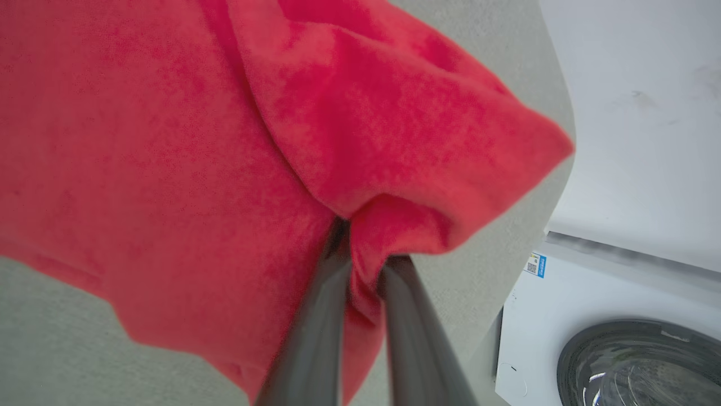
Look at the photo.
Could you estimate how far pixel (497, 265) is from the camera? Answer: Pixel (497, 265) sits about 0.27 m away.
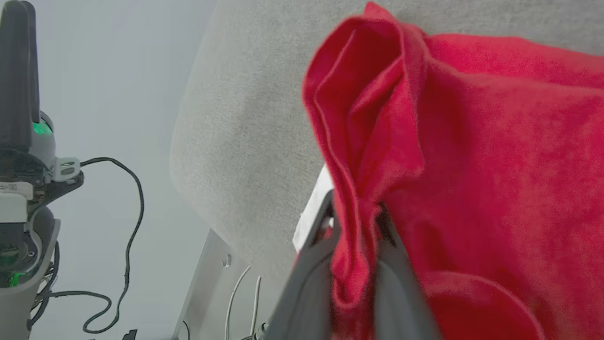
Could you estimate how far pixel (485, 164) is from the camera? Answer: Pixel (485, 164) sits about 0.13 m away.
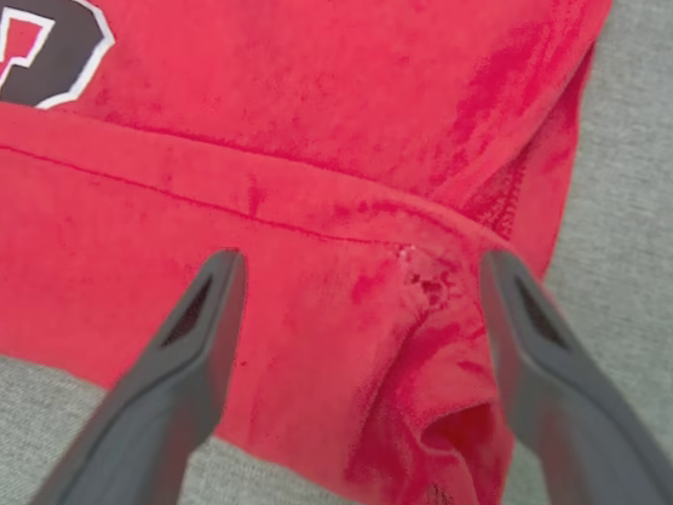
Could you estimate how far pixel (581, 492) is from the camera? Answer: Pixel (581, 492) sits about 0.07 m away.
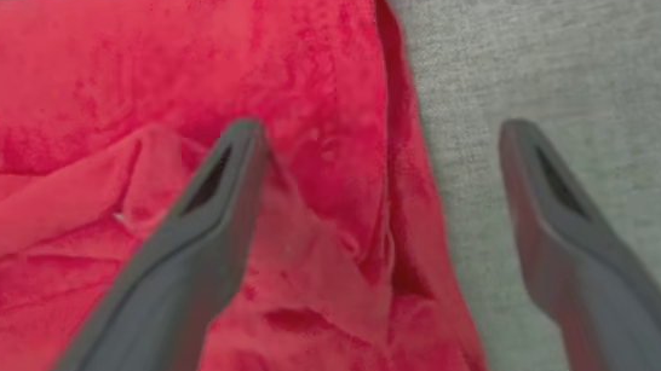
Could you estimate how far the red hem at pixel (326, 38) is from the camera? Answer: The red hem at pixel (326, 38) sits about 0.13 m away.
